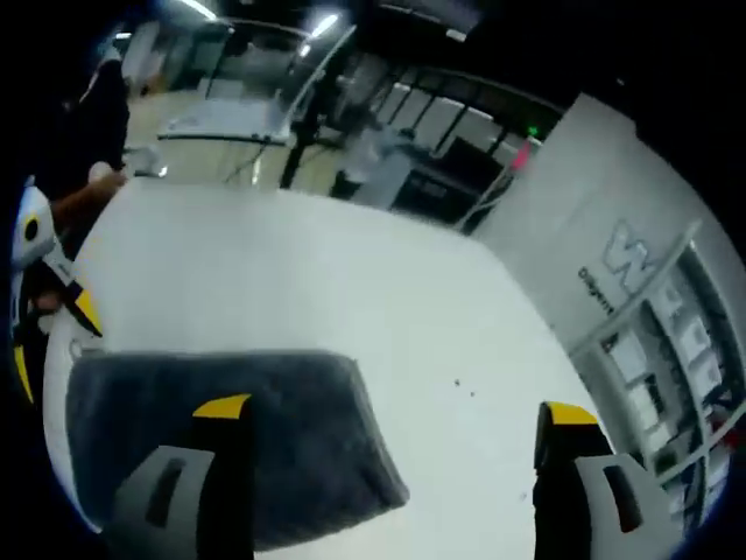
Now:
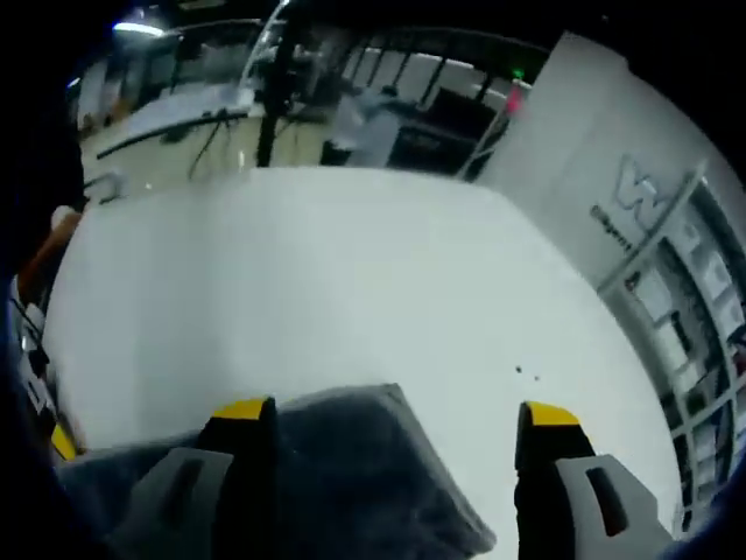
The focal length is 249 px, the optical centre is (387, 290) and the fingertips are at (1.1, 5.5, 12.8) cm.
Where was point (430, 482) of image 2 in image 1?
[363, 430]
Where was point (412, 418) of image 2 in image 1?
[360, 381]
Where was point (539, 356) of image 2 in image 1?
[485, 379]
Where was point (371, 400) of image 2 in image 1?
[331, 360]
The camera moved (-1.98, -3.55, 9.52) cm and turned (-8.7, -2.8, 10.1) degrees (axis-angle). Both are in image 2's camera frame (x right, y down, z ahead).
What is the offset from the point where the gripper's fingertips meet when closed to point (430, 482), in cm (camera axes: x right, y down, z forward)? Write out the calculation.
Match in image 1: (363, 430)
Lens distortion: too large to triangulate
Depth by eye ≈ 14.6 cm
Right of the camera ≈ 3.3 cm
Down from the camera ≈ 14.6 cm
Offset = (right, down, depth) − fingertips = (3.3, 14.6, 14.6) − (1.1, 5.5, 12.8) = (2.2, 9.1, 1.8) cm
Is that point where the fingertips would close? no
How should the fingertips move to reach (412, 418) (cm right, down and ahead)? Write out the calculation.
Match in image 1: (360, 381)
Lens distortion: small
With the camera's turn undone = (360, 381) rotated by (8.7, 2.8, -10.1) degrees = (385, 342)
Disparity in y = 342 − 418 = -76 px
Pixels from centre = 342 − 290 = 52 px
Depth = (focal length × move down − pixels from centre × move ahead) ÷ disparity = (249 × (-3.55) − 52 × 9.52) ÷ (-76) = (-883.95 − 495.04) ÷ (-76) = -1378.99 ÷ (-76) = 18.1 cm
Right of the camera ≈ 2.0 cm
Down from the camera ≈ 10.2 cm
Offset = (right, down, depth) − fingertips = (2.0, 10.2, 18.1) − (1.1, 5.5, 12.8) = (0.9, 4.7, 5.3) cm
Is that point where the fingertips would close? no
